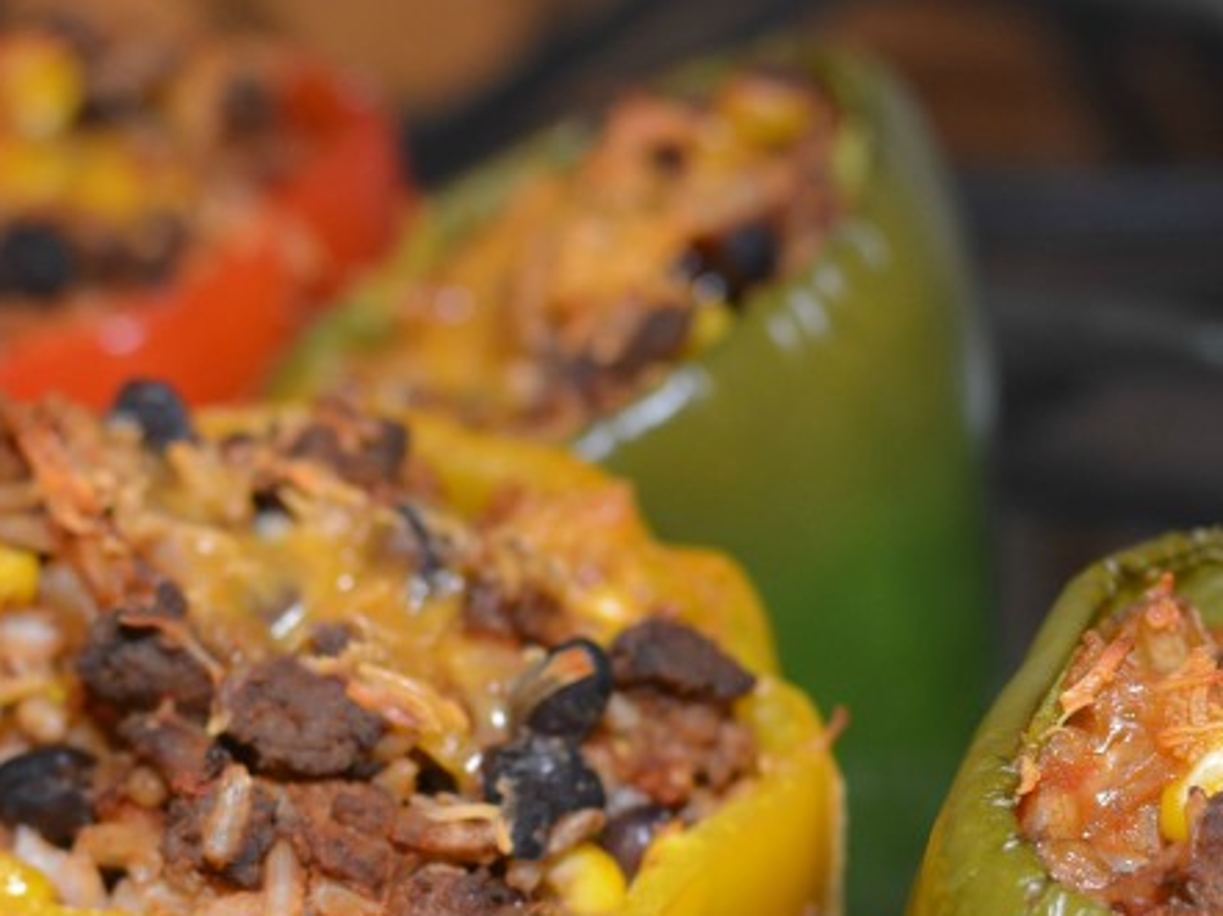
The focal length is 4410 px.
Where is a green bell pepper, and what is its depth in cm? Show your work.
Position in the image: (812, 446)
Edge pixels: (668, 81), (922, 845)
Apparent size = sqrt((922 - 668)^2 + (845 - 81)^2) = 805 px
Actual size: about 8.4 cm
Distance = focal length * actual size / apparent size = 4410 * 8.4 / 805 = 46.0 cm
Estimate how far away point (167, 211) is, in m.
0.522
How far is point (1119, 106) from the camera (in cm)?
64.0
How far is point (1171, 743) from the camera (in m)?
0.352
